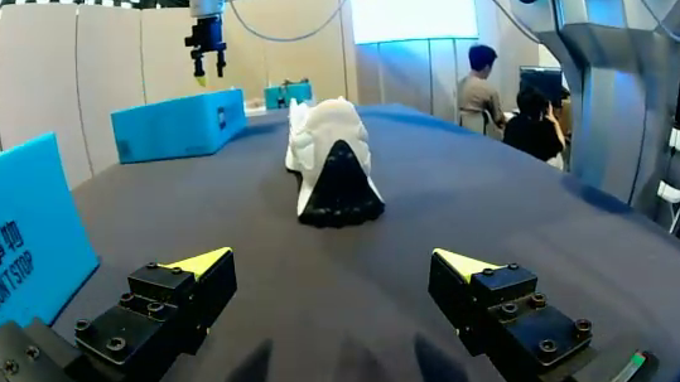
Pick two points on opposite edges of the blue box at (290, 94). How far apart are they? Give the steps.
Real size ≈ 34.7 cm
Edges: (265, 98), (312, 92)
Apparent size = sqrt((312 - 265)^2 + (98 - 92)^2) = 47 px
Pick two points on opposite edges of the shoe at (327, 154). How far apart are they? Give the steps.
Real size ≈ 12.1 cm
Edges: (316, 106), (344, 225)
Apparent size = sqrt((344 - 316)^2 + (225 - 106)^2) = 122 px
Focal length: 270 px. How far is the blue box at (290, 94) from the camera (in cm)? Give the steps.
Depth = focal length * real size / apparent size = 270 * 34.7 / 47 = 199.3 cm
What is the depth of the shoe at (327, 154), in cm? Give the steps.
Depth = focal length * real size / apparent size = 270 * 12.1 / 122 = 26.8 cm
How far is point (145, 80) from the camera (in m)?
2.13
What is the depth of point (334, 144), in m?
0.25
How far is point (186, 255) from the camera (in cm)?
21.5
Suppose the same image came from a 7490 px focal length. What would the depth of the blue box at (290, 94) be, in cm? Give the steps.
Depth = focal length * real size / apparent size = 7490 * 34.7 / 47 = 5529.9 cm
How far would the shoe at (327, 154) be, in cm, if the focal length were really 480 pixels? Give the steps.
Depth = focal length * real size / apparent size = 480 * 12.1 / 122 = 47.6 cm
